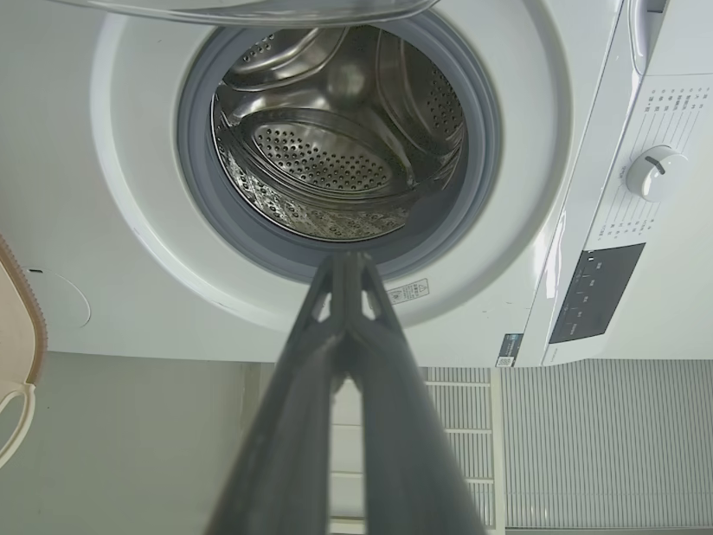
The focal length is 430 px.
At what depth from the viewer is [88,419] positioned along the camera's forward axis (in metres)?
0.788

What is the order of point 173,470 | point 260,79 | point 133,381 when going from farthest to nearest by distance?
point 173,470
point 133,381
point 260,79

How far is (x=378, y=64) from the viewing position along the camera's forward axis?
2.358ft

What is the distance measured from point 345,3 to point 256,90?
1.469 feet

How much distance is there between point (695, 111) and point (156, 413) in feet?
3.783

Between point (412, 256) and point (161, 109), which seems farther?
point (412, 256)

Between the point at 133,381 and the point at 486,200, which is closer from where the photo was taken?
the point at 486,200

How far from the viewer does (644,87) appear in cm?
38.1

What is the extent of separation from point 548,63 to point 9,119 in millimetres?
536

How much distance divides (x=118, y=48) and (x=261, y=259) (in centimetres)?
27.0

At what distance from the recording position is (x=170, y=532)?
111.6 centimetres

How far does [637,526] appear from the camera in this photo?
1799mm

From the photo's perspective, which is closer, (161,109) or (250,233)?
(161,109)

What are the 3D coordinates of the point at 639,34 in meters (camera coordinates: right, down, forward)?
(0.247, -0.204, 0.352)

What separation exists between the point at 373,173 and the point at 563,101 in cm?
43.6

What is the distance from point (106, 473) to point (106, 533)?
0.123m

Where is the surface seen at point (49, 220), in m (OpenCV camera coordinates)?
(-0.361, -0.055, 0.488)

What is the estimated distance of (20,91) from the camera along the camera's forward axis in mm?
397

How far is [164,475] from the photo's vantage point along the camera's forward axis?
3.588 feet

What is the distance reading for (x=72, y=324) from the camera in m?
0.593

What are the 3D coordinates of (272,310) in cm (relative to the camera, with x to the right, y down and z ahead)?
(-11.4, 5.8, 57.9)

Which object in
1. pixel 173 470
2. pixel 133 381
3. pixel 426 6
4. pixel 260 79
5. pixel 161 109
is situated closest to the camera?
pixel 426 6

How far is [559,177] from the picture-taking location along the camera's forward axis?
439mm
